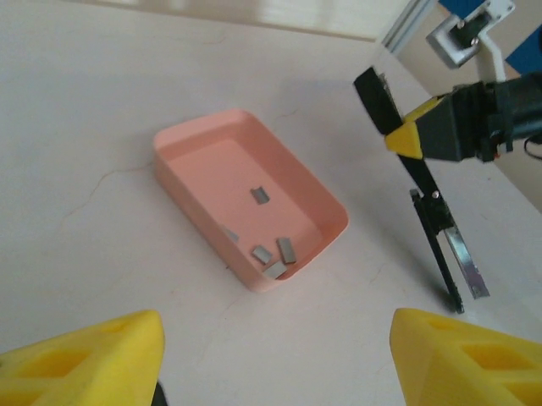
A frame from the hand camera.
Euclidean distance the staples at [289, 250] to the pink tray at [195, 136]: 15 centimeters
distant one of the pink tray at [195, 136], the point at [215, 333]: The pink tray at [195, 136]
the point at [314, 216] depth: 37 centimeters
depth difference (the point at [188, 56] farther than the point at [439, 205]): 13 centimeters
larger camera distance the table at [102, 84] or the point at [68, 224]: The table at [102, 84]
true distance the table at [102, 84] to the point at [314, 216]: 28 centimeters
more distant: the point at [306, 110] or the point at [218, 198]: The point at [306, 110]
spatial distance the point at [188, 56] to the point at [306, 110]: 19 centimeters
